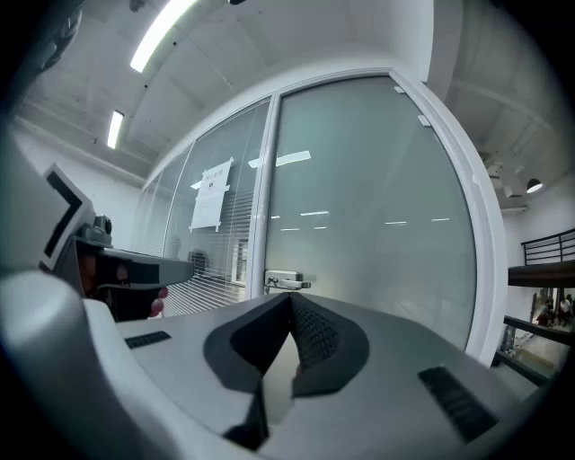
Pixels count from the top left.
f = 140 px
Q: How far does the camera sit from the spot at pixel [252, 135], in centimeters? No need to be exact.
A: about 82 centimeters
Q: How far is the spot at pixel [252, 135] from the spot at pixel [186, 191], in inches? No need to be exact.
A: about 30 inches
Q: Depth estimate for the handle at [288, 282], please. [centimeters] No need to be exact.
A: about 52 centimeters
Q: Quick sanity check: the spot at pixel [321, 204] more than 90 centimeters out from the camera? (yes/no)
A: no
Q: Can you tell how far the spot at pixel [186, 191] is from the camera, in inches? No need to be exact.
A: about 41 inches
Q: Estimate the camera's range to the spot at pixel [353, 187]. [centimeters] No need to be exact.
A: about 52 centimeters
